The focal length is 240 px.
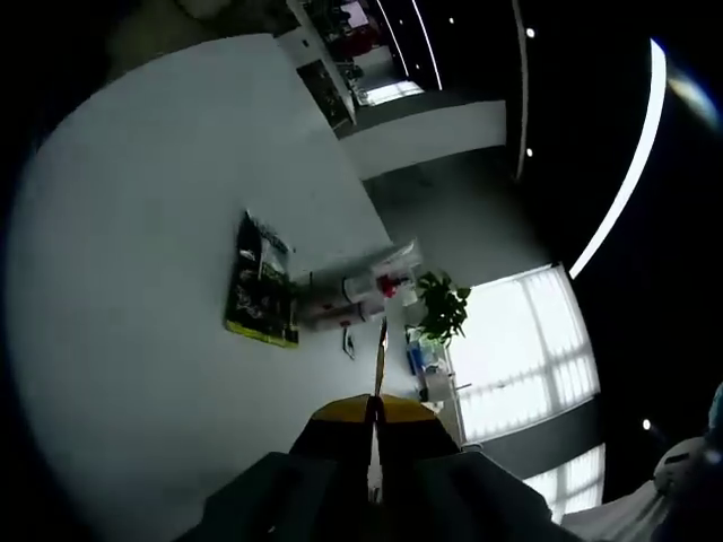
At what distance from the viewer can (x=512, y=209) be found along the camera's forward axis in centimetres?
262.5

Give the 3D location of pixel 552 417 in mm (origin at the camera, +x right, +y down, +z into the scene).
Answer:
(1880, 1369, 1663)

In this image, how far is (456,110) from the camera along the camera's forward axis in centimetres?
192.7

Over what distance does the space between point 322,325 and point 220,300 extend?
0.567 ft

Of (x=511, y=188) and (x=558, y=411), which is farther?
(x=511, y=188)

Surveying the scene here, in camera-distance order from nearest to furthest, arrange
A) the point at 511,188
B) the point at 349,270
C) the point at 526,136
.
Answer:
the point at 349,270, the point at 526,136, the point at 511,188

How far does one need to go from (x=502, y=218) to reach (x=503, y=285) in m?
0.888

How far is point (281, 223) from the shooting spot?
12.76 inches

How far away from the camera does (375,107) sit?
90.62 inches

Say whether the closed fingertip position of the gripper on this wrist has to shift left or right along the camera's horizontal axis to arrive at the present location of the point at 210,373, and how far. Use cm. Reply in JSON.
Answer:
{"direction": "left", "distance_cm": 12.9}

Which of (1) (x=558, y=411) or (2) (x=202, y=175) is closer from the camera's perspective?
(2) (x=202, y=175)

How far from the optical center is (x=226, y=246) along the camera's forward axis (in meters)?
0.206

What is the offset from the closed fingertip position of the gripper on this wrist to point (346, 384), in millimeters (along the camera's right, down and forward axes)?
(-42, 119, 261)

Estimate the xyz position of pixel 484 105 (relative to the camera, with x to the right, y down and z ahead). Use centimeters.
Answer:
(122.0, -196.8, 183.9)

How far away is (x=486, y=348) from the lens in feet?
7.329

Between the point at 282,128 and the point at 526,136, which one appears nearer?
the point at 282,128

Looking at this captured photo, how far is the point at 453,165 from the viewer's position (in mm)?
3108

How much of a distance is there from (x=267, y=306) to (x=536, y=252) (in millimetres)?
2993

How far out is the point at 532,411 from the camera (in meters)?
1.791

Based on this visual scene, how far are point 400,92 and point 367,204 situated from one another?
494.0cm

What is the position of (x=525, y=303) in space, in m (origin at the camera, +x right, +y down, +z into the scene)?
(1.697, 0.193, 2.247)

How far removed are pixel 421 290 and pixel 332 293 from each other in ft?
3.250

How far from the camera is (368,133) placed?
2191 mm

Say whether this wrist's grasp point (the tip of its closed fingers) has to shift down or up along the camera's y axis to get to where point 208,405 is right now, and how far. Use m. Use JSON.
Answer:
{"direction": "down", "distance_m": 0.044}

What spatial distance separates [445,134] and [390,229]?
140.2 centimetres

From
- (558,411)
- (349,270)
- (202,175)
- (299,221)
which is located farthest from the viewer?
(558,411)

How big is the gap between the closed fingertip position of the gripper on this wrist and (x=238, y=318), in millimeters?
148
